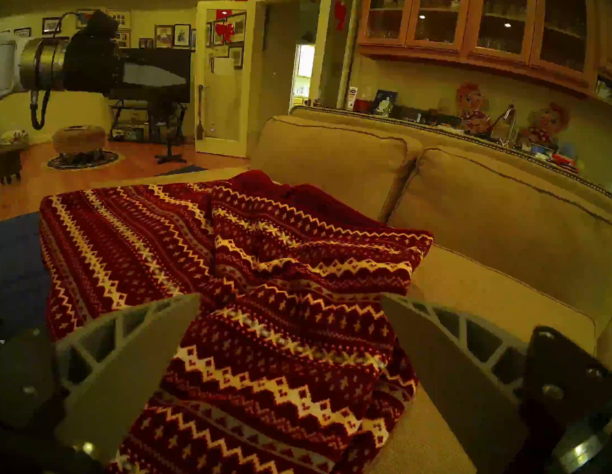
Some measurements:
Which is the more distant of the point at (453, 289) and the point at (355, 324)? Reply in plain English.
The point at (453, 289) sits farther back.
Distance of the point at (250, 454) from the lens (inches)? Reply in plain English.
Somewhere near 8.2 inches.
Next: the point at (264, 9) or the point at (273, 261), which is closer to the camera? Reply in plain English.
The point at (273, 261), by the look of it.
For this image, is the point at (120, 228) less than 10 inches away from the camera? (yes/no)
no
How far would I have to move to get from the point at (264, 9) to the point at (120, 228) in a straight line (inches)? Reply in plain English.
Straight line: 150.2 inches.
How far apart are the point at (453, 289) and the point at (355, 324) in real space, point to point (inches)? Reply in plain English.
approx 10.9 inches
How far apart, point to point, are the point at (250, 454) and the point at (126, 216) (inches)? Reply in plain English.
About 18.8 inches.
